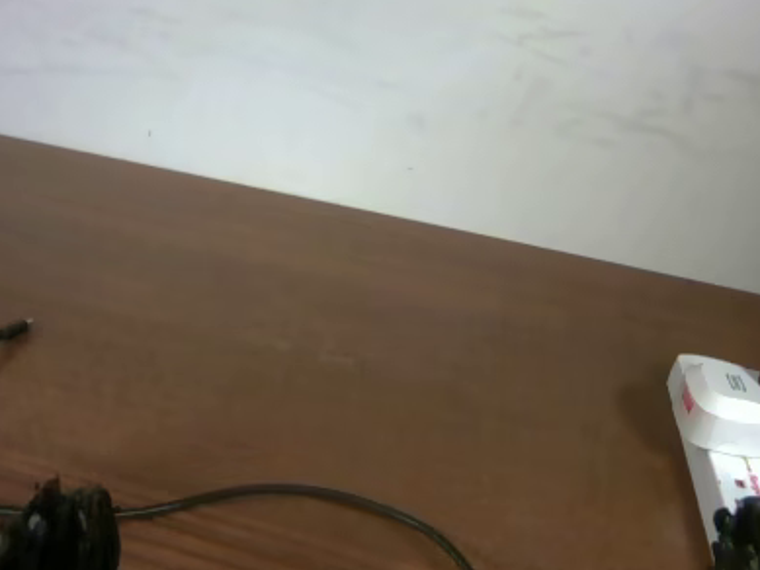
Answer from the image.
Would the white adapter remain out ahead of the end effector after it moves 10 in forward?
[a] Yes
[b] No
[b] No
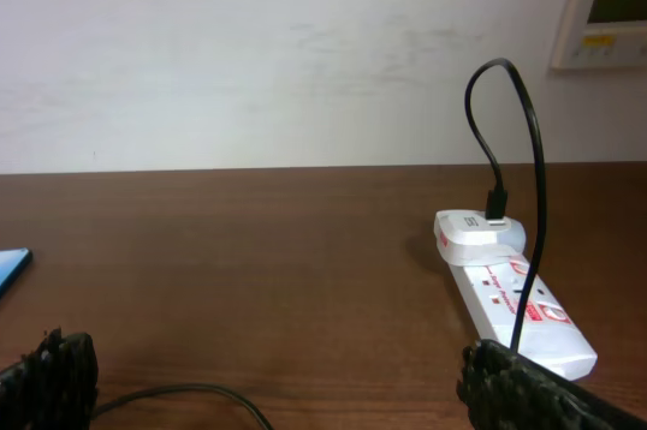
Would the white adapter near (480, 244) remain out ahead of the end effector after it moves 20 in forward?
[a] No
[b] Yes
[a] No
